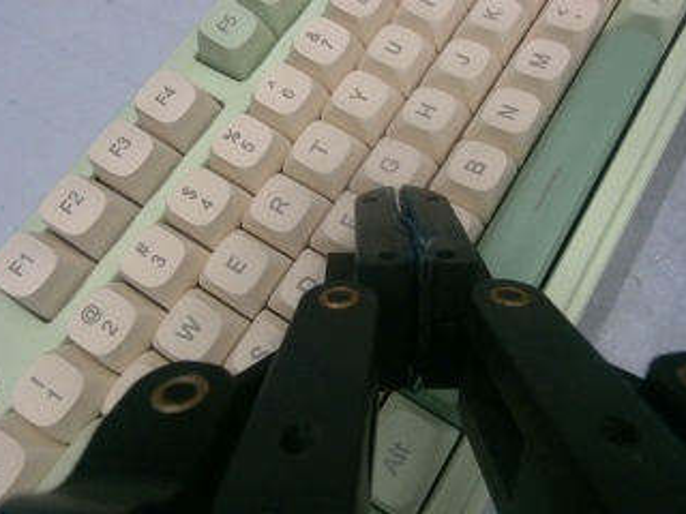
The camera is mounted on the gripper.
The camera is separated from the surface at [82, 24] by 210 millimetres.
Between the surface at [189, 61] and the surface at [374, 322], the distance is 115 millimetres.
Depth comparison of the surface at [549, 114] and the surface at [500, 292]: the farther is the surface at [549, 114].
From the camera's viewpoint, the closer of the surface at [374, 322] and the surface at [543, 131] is the surface at [374, 322].
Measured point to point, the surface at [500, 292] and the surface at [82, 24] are 221 millimetres apart.
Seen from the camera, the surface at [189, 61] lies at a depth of 146 millimetres.
